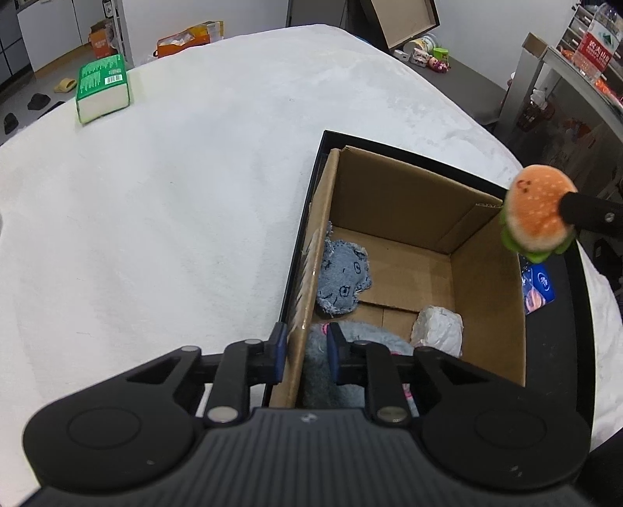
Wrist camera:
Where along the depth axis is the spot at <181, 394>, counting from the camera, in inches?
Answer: 2.7 inches
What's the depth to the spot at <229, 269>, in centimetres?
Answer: 25.0 centimetres
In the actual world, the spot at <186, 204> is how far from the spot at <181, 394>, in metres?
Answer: 0.247 metres
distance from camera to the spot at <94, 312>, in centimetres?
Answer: 21.3 centimetres
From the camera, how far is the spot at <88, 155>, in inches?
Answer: 12.0 inches
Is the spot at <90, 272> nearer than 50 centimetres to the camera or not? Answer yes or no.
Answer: yes
